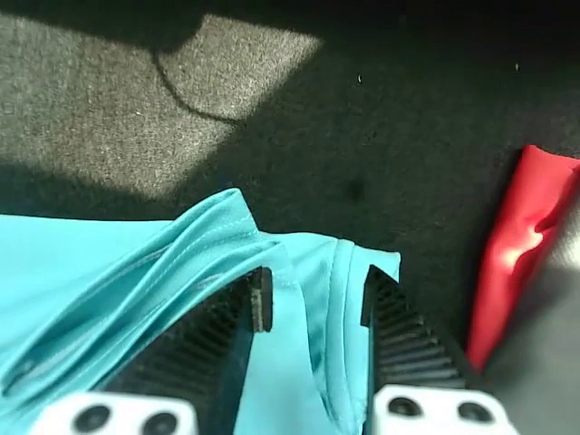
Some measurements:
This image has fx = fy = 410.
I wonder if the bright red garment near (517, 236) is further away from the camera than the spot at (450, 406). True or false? true
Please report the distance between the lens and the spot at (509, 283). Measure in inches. 6.9 in
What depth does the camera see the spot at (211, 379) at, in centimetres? 8.4 cm
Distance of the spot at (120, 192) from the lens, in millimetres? 191 mm
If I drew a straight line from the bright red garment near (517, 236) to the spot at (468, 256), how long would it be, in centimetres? 2.3 cm
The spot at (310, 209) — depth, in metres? 0.191 m
